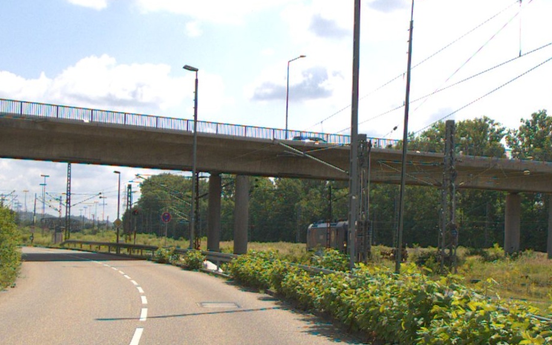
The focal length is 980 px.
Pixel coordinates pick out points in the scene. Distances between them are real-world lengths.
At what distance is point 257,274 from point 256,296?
344 centimetres

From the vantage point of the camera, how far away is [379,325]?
1317 cm

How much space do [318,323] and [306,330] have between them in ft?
4.65

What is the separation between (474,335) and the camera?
896cm

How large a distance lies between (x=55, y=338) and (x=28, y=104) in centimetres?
4484

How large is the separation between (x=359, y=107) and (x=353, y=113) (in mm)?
262

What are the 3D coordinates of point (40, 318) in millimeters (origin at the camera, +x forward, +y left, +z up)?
(18534, 4509, -2658)

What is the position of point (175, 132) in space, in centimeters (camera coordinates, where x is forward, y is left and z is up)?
(6249, 645, 244)

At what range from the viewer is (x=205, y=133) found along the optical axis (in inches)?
2711

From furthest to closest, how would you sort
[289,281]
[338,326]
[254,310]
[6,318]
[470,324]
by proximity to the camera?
1. [289,281]
2. [254,310]
3. [6,318]
4. [338,326]
5. [470,324]

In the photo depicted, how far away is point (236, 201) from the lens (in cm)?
7185

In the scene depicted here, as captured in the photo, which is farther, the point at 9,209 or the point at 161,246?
the point at 161,246

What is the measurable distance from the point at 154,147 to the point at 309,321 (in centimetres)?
4961

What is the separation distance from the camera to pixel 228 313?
19465mm

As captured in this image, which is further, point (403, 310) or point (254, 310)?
point (254, 310)

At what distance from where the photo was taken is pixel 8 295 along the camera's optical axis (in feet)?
82.9

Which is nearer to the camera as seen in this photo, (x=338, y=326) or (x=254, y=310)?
(x=338, y=326)

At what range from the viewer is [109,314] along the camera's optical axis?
1924 cm

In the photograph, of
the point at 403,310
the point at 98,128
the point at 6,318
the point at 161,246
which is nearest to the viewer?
the point at 403,310

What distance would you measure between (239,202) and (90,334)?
56355 mm

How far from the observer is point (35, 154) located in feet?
201

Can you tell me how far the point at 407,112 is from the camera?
44.6 meters

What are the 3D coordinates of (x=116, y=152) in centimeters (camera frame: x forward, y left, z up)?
(6495, 1056, 124)
